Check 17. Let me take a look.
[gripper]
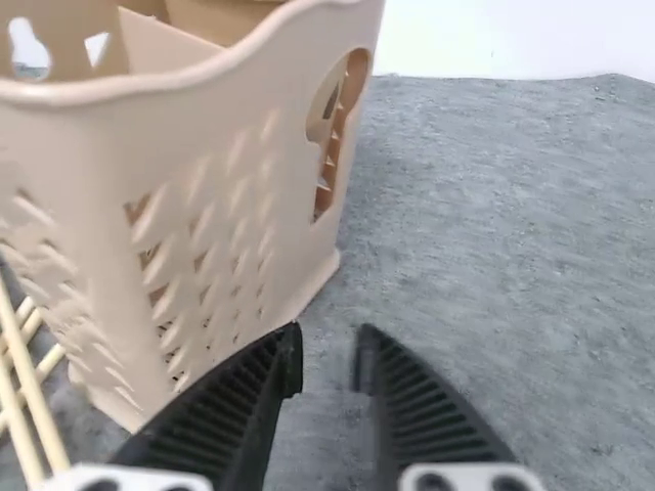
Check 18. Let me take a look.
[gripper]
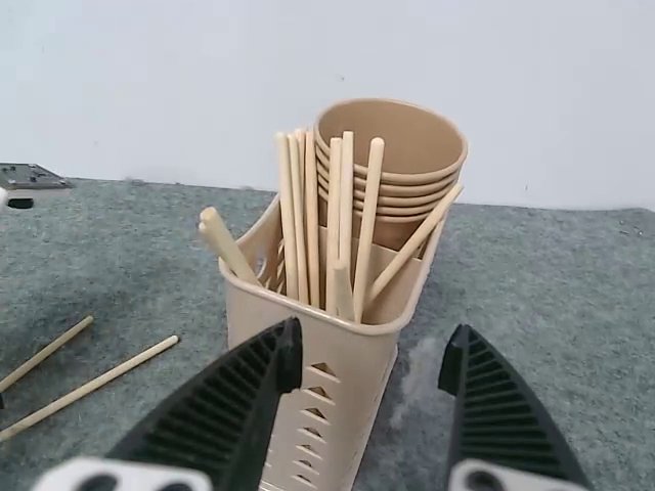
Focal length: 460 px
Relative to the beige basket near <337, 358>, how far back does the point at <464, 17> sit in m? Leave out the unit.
0.236
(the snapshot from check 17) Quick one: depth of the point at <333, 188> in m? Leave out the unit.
0.217
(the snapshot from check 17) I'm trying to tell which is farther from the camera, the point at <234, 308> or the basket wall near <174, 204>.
point at <234, 308>
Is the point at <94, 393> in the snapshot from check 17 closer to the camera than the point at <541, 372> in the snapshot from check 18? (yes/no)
yes
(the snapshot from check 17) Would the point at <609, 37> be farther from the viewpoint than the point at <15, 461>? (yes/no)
yes
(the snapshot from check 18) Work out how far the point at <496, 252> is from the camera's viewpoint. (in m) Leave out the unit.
0.468
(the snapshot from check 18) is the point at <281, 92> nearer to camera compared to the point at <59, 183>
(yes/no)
no
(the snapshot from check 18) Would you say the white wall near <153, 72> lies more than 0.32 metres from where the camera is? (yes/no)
yes
